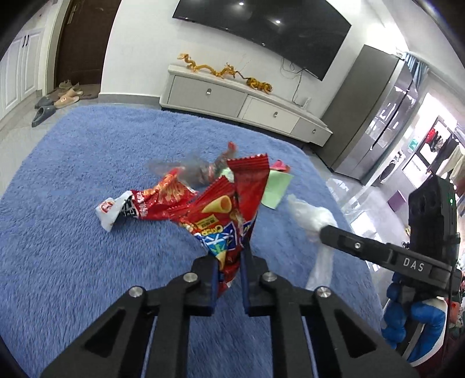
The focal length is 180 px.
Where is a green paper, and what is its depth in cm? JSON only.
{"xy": [278, 181], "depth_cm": 23.7}
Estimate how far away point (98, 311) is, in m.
0.089
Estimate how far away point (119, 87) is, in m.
1.085
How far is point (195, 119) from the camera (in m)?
0.336
